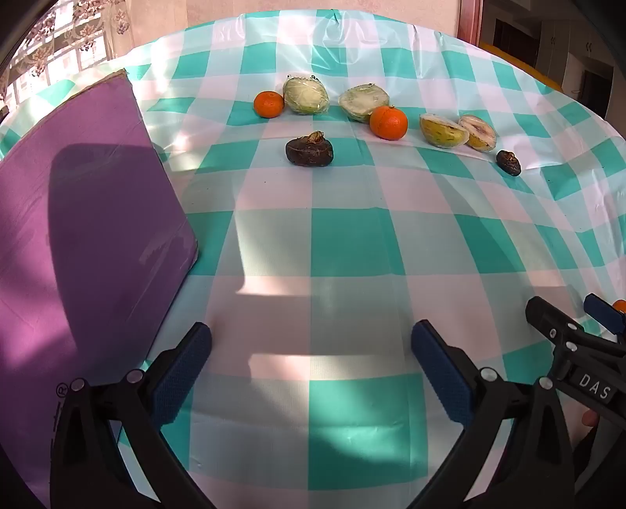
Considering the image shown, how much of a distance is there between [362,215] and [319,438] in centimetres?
13.8

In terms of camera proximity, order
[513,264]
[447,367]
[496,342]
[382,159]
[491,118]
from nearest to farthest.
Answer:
[447,367] < [496,342] < [513,264] < [382,159] < [491,118]

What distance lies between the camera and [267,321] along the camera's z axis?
119 millimetres

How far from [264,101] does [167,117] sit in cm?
12.5

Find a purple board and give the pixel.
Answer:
(78, 219)

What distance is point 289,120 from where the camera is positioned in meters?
0.270

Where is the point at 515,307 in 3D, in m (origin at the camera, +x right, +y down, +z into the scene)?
(0.136, 0.034, 0.117)

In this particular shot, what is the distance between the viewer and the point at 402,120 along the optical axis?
218mm

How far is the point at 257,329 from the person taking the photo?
11.7 cm

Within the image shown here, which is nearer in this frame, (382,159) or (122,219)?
(122,219)

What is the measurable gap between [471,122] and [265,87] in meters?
0.295

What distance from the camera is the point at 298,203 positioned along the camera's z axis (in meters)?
0.172

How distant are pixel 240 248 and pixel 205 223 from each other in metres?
0.039

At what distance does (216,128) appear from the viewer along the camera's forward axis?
258 mm

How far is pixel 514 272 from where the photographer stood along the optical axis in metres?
0.134

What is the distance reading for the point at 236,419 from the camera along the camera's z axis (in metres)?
0.089

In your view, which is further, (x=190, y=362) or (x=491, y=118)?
(x=491, y=118)

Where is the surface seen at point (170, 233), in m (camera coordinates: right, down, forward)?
(-0.074, -0.012, 0.110)
